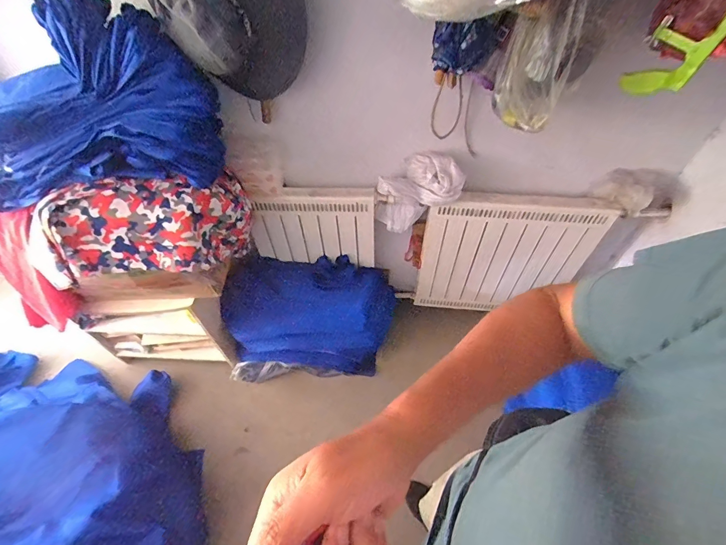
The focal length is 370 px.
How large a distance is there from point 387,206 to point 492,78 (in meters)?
0.467

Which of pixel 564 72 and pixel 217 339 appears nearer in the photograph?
pixel 564 72

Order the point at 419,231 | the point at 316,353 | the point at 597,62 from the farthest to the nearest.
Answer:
1. the point at 316,353
2. the point at 419,231
3. the point at 597,62

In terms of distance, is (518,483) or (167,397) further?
(167,397)

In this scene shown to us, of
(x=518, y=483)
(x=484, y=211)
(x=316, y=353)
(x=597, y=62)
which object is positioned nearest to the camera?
(x=518, y=483)

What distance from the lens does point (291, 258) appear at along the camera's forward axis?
4.597ft

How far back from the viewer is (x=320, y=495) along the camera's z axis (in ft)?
0.685

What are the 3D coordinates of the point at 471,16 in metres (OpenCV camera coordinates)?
(0.189, -0.443, 0.640)

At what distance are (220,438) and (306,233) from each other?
82.5cm

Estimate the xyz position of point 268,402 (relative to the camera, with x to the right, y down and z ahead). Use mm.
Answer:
(-375, 516, 1469)

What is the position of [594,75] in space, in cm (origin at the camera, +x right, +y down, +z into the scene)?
(48.4, -41.3, 77.4)

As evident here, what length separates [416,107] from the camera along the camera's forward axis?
1.017 meters

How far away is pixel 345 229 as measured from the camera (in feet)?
4.222

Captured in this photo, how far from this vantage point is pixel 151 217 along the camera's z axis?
885mm

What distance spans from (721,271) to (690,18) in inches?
29.93

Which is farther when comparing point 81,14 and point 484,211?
point 484,211

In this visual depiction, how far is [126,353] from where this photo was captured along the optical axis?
146.6 centimetres

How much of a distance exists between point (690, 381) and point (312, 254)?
1.236 meters

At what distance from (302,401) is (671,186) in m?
1.420

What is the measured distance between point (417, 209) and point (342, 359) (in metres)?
0.700

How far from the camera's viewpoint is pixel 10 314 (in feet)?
5.354

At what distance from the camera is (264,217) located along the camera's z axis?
1241 mm

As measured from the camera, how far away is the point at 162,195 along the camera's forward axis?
898 millimetres
